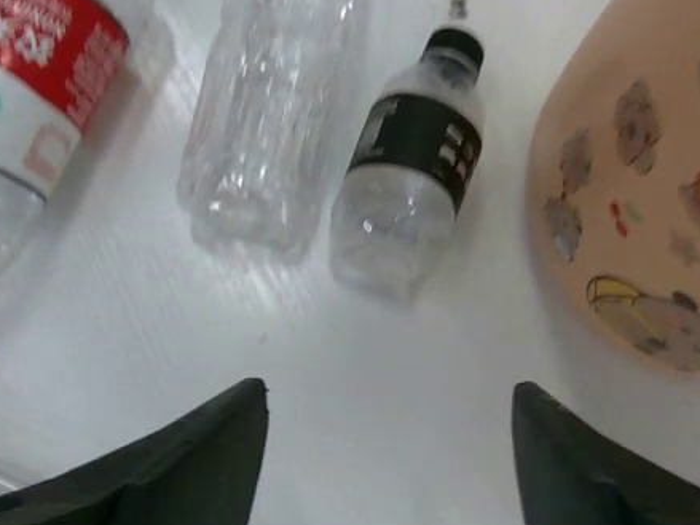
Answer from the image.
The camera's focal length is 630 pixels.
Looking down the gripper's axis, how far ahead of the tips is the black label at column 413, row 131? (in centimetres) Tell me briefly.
Roughly 16.8 centimetres ahead of the tips.
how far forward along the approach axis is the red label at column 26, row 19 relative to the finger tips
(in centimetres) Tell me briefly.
Close to 18.5 centimetres.
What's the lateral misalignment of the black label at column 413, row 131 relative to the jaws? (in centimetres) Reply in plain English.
0.6 centimetres to the right to line up with the black label at column 413, row 131.
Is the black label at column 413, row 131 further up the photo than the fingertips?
Yes.
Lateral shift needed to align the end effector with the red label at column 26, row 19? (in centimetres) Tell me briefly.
Around 16.1 centimetres to the left.
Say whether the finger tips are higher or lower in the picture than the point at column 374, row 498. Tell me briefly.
The finger tips are higher in the picture.
